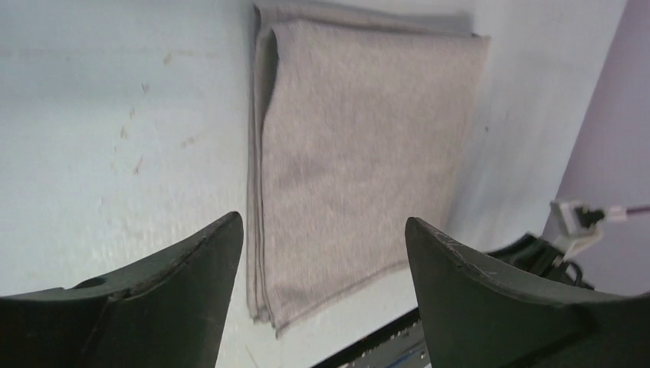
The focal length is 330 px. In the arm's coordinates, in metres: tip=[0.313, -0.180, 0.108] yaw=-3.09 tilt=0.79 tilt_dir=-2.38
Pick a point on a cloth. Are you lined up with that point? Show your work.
Cloth: pixel (366, 78)
Going straight down, the gripper lands at: (235, 166)
Gap right in the image ~ 0.114 m
Gap up in the image ~ 0.050 m
Image right, in the arm's axes = (cos(yaw), sin(yaw)) = (cos(-3.09), sin(-3.09)) = (-0.999, -0.052)
Image up, in the arm's axes = (-sin(yaw), cos(yaw)) = (0.052, -0.999)
Move = gap right * image right + gap up * image up = 0.114 * (-0.999, -0.052) + 0.050 * (0.052, -0.999) = (-0.111, -0.056) m
Target = tip + move = (0.313, -0.180) + (-0.111, -0.056) = (0.202, -0.236) m
Length of the move = sqrt((-0.111)**2 + (-0.056)**2) = 0.124 m
Lined up (within 0.02 m)? 0.124 >= 0.02, so no
